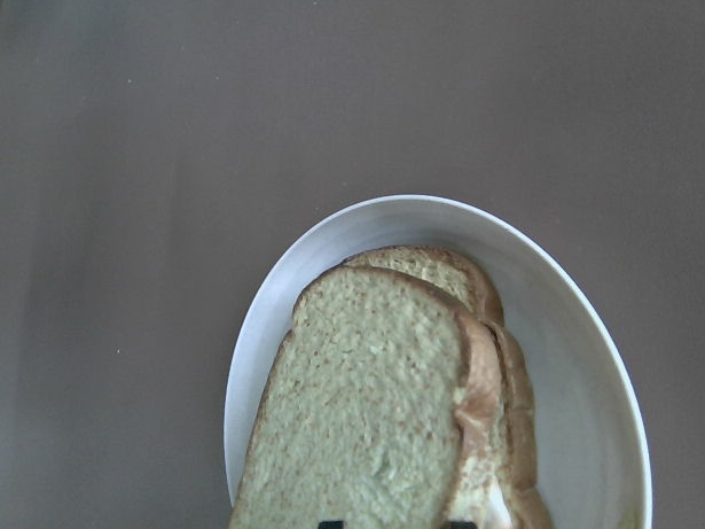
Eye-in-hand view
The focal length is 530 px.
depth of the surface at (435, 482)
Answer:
It's 18 centimetres away.
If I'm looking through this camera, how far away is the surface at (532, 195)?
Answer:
21 centimetres.
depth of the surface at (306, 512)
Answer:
It's roughly 21 centimetres from the lens.
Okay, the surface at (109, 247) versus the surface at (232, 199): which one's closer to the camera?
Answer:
Looks like the surface at (232, 199).
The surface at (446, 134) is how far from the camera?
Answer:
Depth: 24 centimetres.
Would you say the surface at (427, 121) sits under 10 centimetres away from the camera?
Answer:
nope
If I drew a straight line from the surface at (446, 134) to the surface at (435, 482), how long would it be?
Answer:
Straight line: 15 centimetres.
